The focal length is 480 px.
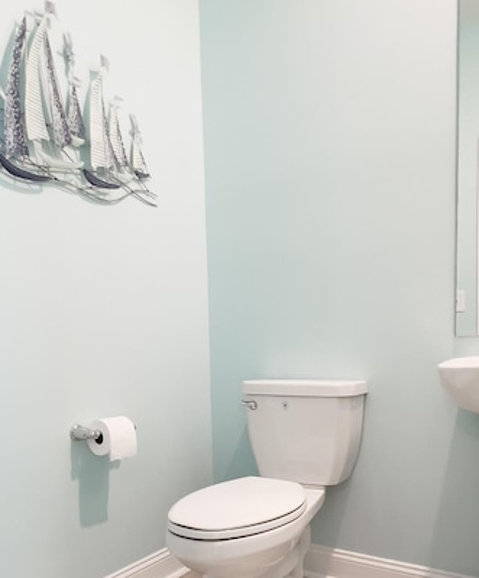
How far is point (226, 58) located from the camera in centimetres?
198

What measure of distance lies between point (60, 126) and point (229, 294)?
2.47 feet

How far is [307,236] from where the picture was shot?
5.55ft

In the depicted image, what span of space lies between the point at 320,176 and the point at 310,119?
0.19m

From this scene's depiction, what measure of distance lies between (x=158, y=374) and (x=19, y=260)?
1.89 ft

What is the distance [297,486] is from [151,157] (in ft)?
3.93

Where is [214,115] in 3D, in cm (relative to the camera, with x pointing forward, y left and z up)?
(200, 8, 62)

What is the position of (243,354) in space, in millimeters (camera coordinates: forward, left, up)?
(1805, -18, -259)

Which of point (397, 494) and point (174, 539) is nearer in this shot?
point (174, 539)

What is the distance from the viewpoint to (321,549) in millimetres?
1507

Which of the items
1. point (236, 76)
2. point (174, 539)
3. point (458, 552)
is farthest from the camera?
point (236, 76)

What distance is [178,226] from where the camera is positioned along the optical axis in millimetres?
1856

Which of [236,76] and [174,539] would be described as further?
[236,76]

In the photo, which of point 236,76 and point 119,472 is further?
point 236,76

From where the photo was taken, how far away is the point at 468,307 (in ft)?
4.46

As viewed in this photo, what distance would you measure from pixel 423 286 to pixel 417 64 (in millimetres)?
639

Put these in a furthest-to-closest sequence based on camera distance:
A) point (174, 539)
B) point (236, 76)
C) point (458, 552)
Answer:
1. point (236, 76)
2. point (458, 552)
3. point (174, 539)

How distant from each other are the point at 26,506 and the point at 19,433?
0.65ft

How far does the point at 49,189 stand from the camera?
1.45 meters

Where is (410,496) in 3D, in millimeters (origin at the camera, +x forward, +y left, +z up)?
(1378, -543, -655)

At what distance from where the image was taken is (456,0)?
1508 mm

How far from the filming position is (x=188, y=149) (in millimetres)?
1954

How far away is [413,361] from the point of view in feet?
4.69
